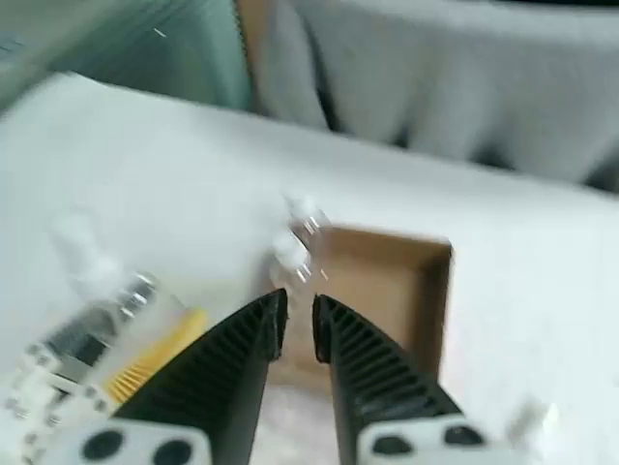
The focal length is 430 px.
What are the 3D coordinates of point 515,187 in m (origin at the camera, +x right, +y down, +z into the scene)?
(0.229, -0.052, 0.506)

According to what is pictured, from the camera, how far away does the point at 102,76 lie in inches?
32.53

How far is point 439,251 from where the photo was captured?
0.41 metres

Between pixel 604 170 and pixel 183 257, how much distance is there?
18.32 inches

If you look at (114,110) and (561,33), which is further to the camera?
(114,110)

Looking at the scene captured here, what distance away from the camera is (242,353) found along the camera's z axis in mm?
104

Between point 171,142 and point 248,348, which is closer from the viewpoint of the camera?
point 248,348

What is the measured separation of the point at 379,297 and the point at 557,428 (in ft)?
0.59

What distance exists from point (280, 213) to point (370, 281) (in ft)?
0.46

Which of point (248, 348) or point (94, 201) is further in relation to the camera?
point (94, 201)

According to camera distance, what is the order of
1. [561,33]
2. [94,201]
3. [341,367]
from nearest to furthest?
[341,367] → [561,33] → [94,201]

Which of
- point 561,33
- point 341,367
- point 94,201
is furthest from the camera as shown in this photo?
point 94,201

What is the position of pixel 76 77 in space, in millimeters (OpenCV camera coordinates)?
(-380, -246, 691)

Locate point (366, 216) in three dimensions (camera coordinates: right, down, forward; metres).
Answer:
(0.055, -0.019, 0.494)

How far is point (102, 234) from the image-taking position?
0.51 meters

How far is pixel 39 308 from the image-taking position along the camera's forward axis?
452 mm

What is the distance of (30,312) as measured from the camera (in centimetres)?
45.1

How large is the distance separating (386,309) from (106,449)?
14.57 inches

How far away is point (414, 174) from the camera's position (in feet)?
1.72

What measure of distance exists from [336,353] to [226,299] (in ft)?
1.19

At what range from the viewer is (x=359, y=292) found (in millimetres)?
436

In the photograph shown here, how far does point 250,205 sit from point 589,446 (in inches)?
15.72

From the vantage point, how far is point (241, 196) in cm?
53.1
